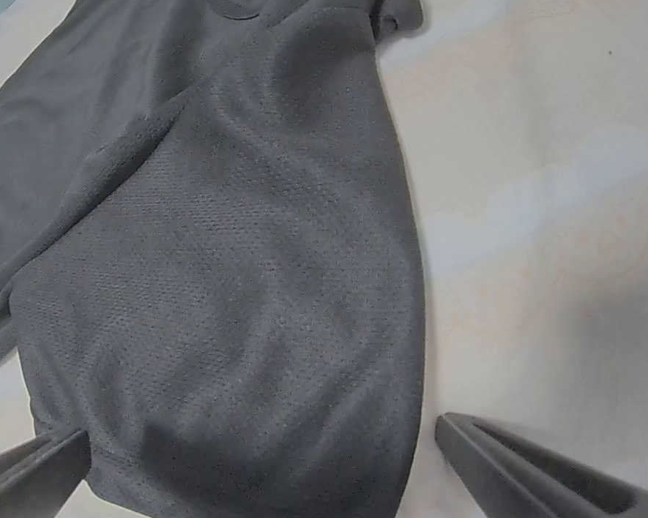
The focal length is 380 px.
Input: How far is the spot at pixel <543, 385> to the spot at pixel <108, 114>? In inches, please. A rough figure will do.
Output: 9in
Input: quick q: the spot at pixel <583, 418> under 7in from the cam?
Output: yes
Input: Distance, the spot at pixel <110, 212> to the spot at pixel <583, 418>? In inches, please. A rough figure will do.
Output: 6in
